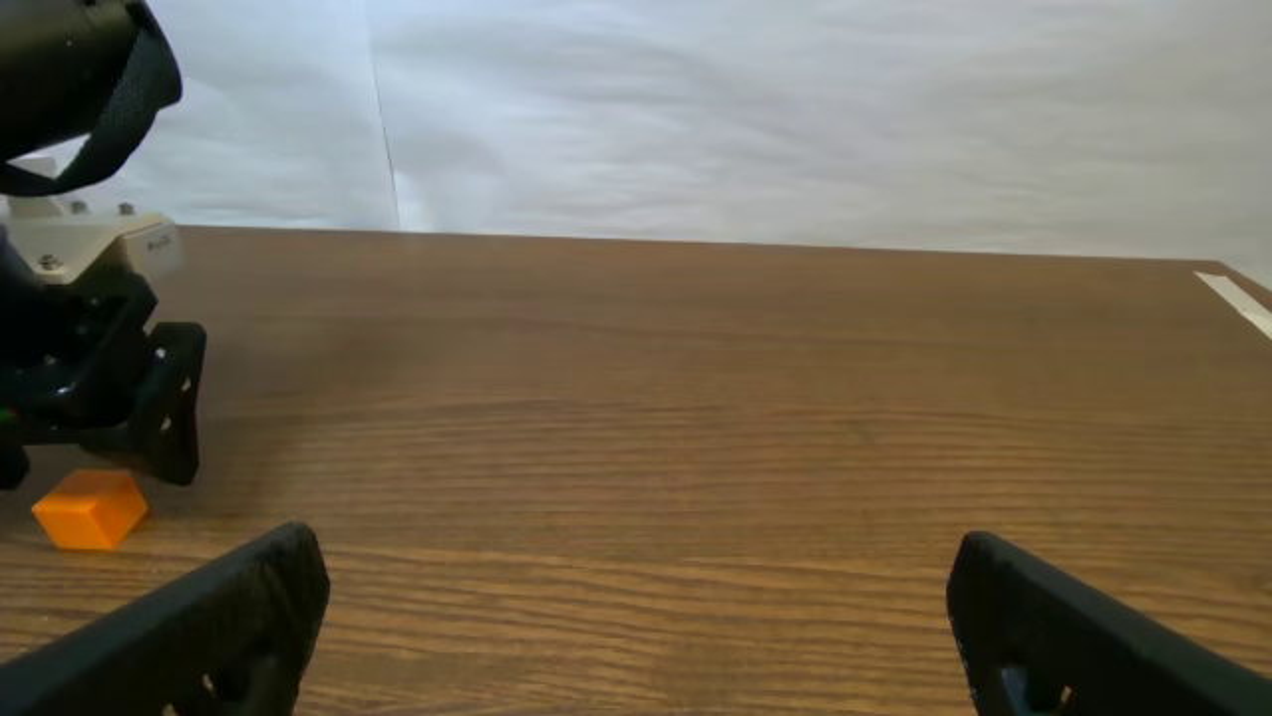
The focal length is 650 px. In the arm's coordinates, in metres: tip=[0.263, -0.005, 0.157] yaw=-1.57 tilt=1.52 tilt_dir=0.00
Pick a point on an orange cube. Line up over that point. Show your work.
Orange cube: at (90, 510)
Going straight down, the gripper lands: below the picture
Error right in the picture ~ -0.246 m
Error up in the picture ~ 0.143 m
Picture right, in the arm's axes = (cos(yaw), sin(yaw)) = (cos(-1.57), sin(-1.57)) = (0.001, -1.000)
Picture up, in the arm's axes = (-sin(yaw), cos(yaw)) = (1.000, 0.001)
Move = error right * picture right + error up * picture up = -0.246 * (0.001, -1.000) + 0.143 * (1.000, 0.001) = (0.143, 0.246) m
Target = tip + move = (0.263, -0.005) + (0.143, 0.246) = (0.406, 0.241) m
Length of the move = sqrt(0.143**2 + 0.246**2) = 0.285 m
Lined up before moving (within 0.02 m)? 0.285 >= 0.02, so no
